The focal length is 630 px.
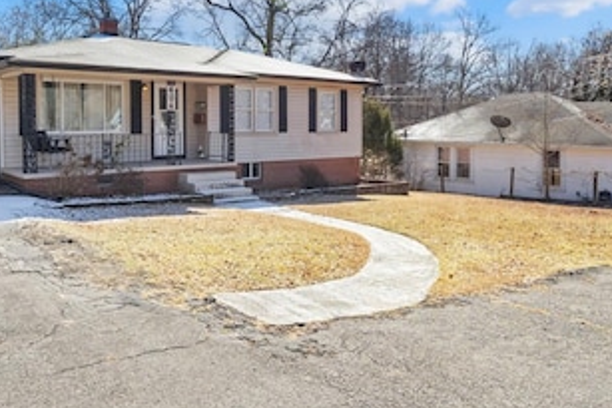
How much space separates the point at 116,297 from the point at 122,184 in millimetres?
8663

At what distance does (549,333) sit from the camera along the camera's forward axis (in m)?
5.47

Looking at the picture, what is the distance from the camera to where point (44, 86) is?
1368cm

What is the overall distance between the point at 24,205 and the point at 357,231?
238 inches

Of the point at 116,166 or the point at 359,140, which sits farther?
the point at 359,140

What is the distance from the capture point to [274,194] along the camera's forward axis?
16.8 m

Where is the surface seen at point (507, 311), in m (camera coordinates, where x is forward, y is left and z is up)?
(6.06, -1.80, -0.94)

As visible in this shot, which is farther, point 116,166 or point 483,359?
point 116,166

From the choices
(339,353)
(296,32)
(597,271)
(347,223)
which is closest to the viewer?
(339,353)

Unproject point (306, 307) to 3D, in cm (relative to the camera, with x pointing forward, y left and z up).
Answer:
(589, 2, -92)

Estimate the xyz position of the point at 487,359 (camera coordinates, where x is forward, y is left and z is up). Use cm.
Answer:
(476, -126, -108)

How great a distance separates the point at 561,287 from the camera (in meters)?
7.15

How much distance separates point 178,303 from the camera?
5726mm

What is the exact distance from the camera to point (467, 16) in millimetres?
44746

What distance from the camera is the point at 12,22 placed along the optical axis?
3280 cm

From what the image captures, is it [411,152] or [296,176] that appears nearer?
[296,176]

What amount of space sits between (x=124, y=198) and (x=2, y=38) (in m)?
24.8

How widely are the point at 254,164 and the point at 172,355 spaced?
44.0 ft

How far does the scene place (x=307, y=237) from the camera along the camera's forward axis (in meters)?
9.81

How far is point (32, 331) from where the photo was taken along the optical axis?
473 centimetres

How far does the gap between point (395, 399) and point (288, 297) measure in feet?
7.71

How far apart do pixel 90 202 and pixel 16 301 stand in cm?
707

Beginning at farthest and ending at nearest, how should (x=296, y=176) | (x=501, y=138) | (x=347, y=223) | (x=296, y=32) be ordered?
(x=296, y=32), (x=501, y=138), (x=296, y=176), (x=347, y=223)
